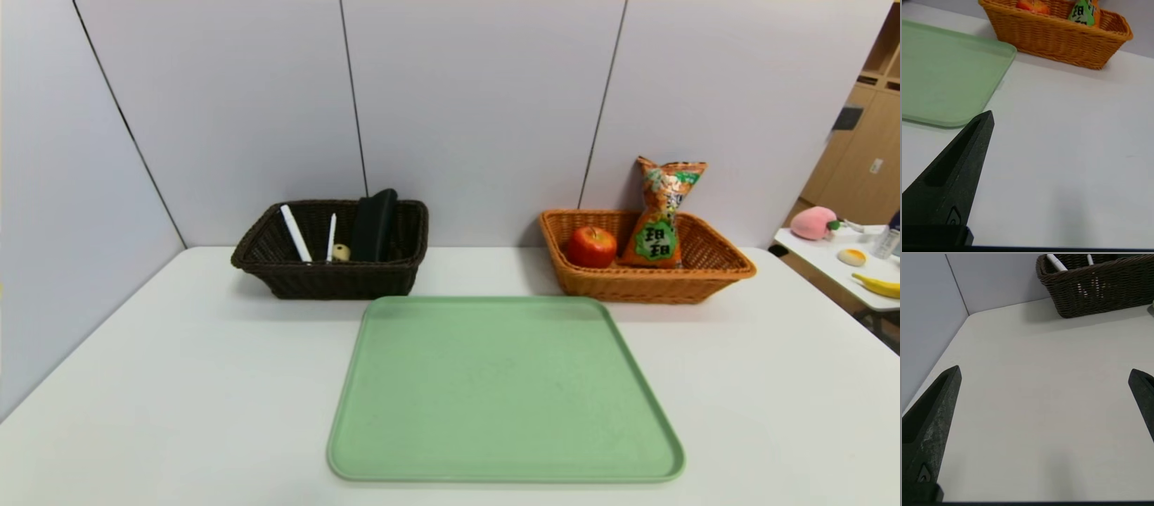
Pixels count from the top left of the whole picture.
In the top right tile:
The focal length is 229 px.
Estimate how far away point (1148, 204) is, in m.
0.235
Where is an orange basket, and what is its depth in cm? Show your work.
Position in the image: (1059, 35)
Edges: (985, 12), (1121, 44)
Size in pixels = sqrt((1121 - 985)^2 + (44 - 12)^2) = 140 px
Physical size: about 25.3 cm
Depth = focal length * physical size / size in pixels = 229 * 25.3 / 140 = 41.4 cm
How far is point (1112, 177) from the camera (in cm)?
25.4
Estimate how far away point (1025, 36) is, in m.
0.438
